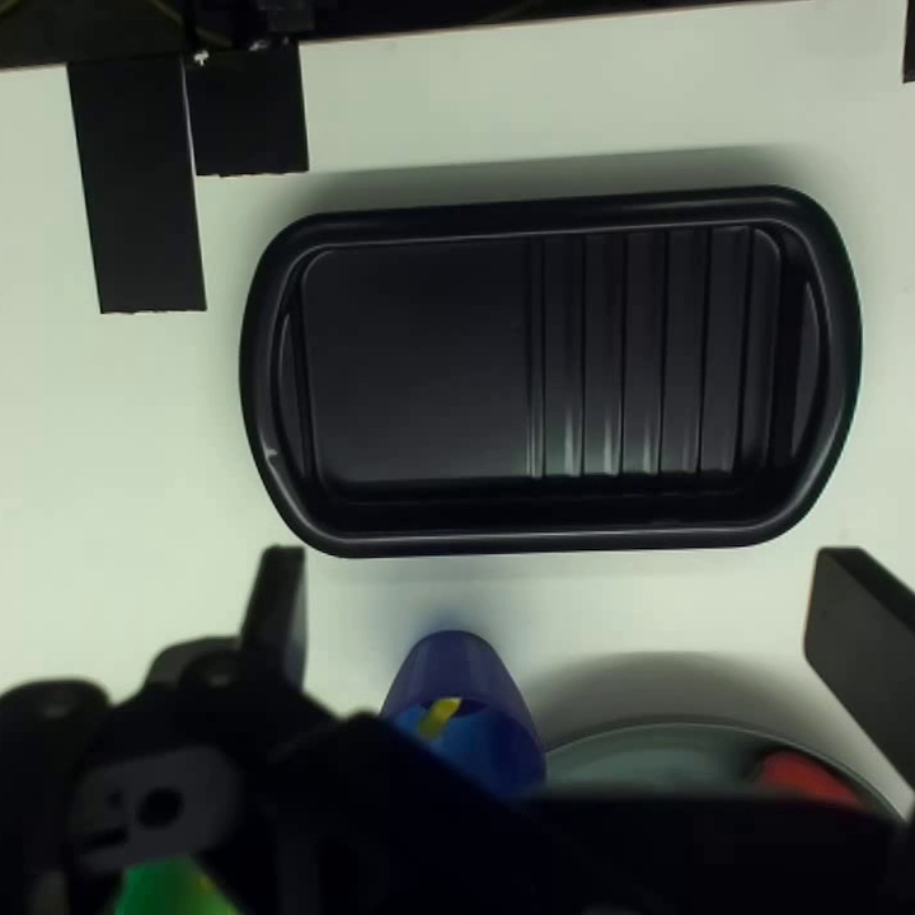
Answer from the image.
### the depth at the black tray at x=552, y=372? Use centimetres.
41.7cm

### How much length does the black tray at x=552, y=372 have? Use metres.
0.258m

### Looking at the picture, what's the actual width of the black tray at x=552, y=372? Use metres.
0.152m

